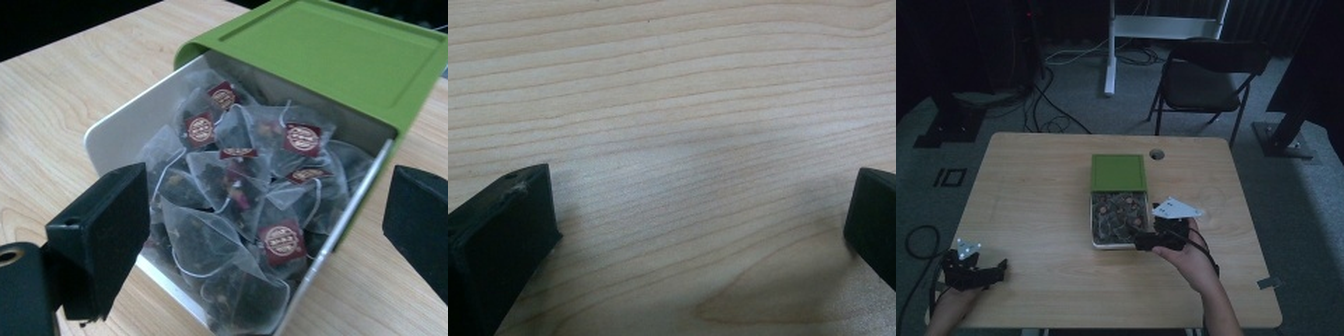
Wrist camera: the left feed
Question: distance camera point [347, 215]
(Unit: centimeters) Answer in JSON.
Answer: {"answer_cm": 12.5}

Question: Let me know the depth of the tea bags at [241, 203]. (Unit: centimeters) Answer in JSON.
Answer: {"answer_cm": 15.9}

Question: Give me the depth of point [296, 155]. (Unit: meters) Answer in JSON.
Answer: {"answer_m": 0.162}

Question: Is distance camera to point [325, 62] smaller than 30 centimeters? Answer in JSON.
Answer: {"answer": true}

